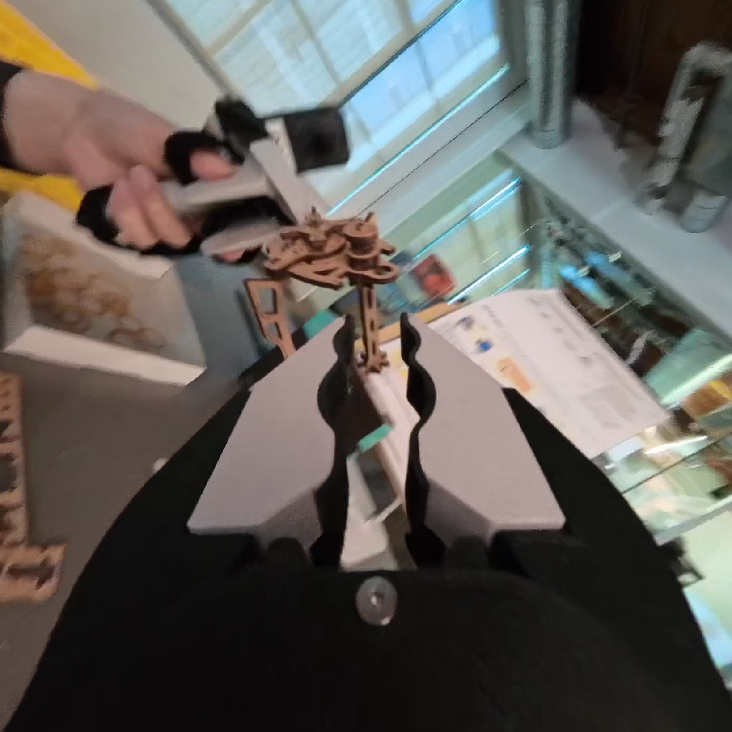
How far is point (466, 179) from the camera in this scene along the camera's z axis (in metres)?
3.453

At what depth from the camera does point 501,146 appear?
322.6 cm

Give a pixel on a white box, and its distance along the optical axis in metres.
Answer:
(92,352), 0.342 metres

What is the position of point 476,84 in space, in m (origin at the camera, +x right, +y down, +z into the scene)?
(1.014, -2.571, 3.097)

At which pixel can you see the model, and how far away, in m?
(324, 245), 0.147 m

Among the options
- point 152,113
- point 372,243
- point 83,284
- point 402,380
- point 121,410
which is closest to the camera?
point 372,243

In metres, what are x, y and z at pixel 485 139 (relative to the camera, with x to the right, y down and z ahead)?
(1.114, -2.106, 3.170)

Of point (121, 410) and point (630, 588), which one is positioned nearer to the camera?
point (630, 588)

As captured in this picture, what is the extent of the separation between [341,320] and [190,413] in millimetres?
365

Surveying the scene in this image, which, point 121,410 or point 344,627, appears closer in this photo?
point 344,627

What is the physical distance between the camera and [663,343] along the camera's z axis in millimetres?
3689

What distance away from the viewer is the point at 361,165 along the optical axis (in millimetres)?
3281

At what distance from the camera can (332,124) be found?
0.890 feet

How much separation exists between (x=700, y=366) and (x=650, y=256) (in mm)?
1710

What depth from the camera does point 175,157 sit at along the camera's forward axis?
0.651 ft

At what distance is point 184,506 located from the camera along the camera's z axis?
7.0 centimetres

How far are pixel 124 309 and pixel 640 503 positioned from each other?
18.572 ft

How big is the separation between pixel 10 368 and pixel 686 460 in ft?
18.612

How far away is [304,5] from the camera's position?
2216 mm
